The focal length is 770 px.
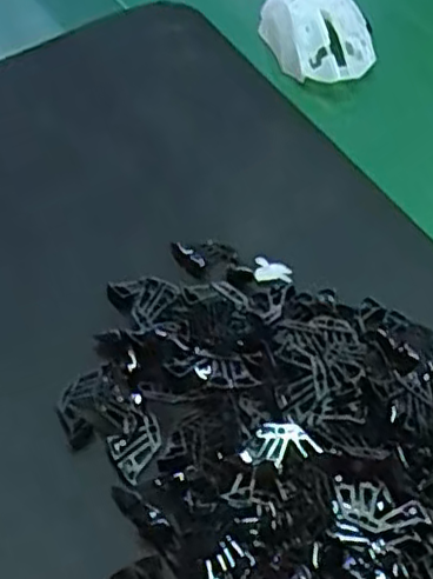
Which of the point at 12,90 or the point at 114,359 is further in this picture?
the point at 12,90

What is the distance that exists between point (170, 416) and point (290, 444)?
6.5 centimetres

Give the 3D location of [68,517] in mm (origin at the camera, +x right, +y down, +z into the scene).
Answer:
(-71, 109, 366)

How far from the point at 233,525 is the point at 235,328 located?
0.105 meters

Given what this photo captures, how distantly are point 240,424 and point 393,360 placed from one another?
0.085 meters

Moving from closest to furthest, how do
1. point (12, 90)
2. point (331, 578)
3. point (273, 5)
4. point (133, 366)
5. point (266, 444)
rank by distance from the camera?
point (331, 578) → point (266, 444) → point (133, 366) → point (12, 90) → point (273, 5)

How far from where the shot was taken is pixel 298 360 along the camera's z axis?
1.269 feet

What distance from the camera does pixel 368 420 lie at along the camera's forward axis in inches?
14.46

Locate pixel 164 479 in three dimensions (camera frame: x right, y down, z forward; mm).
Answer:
(-25, 92, 369)

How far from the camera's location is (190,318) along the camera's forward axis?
420 mm

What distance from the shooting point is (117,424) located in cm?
38.6

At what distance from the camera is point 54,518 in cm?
36.7

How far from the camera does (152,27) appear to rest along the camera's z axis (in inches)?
23.38

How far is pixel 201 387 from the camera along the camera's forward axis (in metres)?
0.392

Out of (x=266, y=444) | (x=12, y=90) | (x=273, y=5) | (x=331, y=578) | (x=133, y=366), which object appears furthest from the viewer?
(x=273, y=5)

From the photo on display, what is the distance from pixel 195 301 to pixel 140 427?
0.081 meters

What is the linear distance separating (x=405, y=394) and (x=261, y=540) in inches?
3.93

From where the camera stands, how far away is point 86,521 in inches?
14.34

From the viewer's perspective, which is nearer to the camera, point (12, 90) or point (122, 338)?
point (122, 338)

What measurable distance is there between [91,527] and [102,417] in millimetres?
55

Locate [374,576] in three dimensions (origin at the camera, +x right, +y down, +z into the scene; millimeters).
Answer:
(69, 125, 325)

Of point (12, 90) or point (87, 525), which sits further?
point (12, 90)

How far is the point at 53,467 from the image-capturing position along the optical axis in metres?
0.381
